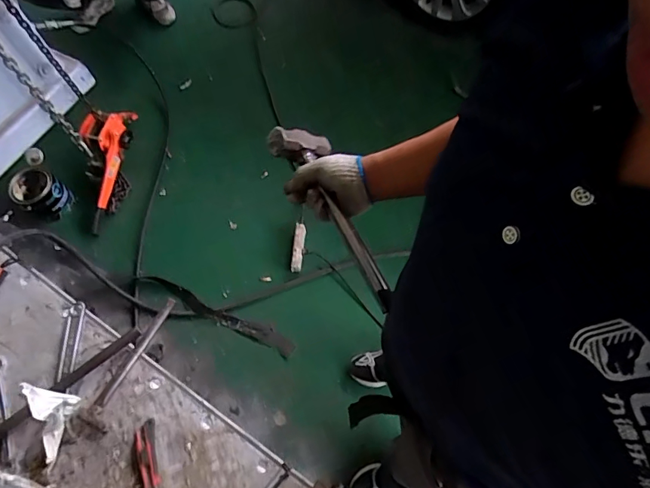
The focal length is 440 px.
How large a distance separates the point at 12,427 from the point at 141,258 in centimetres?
81.8

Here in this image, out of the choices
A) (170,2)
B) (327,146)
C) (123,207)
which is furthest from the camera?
(170,2)

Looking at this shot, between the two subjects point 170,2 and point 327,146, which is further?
point 170,2

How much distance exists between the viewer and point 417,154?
0.599 m

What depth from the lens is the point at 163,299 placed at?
157.0cm

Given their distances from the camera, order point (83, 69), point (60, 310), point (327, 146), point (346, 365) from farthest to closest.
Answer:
1. point (83, 69)
2. point (346, 365)
3. point (60, 310)
4. point (327, 146)

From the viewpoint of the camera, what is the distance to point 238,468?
877 millimetres

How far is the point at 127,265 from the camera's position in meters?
1.655

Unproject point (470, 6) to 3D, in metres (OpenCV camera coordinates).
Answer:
(0.609, -0.994, 1.842)

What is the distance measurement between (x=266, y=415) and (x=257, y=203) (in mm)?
809

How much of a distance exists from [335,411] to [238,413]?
31.4 cm

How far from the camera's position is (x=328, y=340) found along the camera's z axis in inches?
57.04

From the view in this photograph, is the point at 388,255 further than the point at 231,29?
No

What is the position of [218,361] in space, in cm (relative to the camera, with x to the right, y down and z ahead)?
(-35.7, 39.3, 147.4)

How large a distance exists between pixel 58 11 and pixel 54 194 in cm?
92.2

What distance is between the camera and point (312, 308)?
1.493m

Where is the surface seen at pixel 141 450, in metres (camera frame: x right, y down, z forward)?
(-0.367, 0.413, 0.882)

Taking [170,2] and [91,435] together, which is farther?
[170,2]

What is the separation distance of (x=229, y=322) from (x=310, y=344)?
288 mm

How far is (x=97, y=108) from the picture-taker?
1631 mm

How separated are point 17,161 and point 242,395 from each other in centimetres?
109.5

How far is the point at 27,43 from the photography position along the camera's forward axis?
1.348 metres

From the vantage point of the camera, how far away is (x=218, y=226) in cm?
176.0
